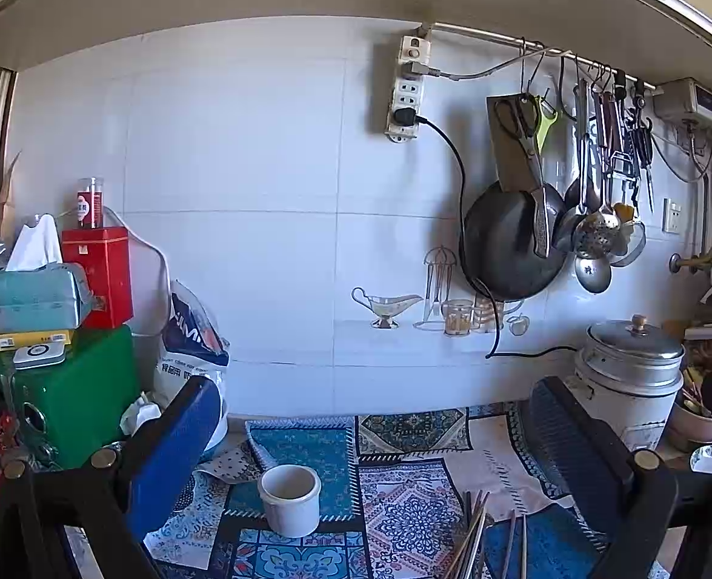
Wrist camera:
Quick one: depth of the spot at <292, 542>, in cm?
46.5 cm
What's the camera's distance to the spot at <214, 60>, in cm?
57.9 cm
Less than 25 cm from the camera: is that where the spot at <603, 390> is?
no
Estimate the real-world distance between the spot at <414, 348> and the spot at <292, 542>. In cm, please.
43.1 cm
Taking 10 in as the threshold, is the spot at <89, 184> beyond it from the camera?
yes
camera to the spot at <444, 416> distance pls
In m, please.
0.752 m
